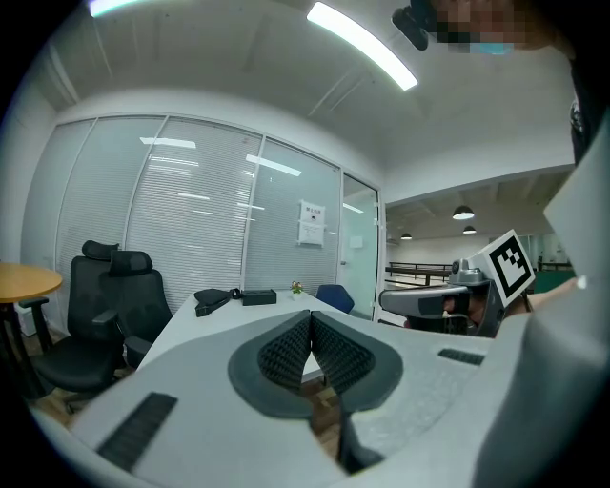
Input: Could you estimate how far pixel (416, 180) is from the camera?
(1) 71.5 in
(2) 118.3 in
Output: (1) 71.5 in
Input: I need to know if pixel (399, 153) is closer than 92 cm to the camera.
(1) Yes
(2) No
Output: (2) No
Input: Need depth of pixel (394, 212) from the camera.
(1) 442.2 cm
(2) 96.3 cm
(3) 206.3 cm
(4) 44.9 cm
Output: (1) 442.2 cm
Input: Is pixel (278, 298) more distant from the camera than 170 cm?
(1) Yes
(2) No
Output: (2) No
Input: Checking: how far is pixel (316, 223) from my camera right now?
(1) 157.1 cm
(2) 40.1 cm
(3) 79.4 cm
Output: (1) 157.1 cm
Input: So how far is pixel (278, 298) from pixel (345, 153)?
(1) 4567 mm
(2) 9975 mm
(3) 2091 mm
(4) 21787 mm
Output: (3) 2091 mm
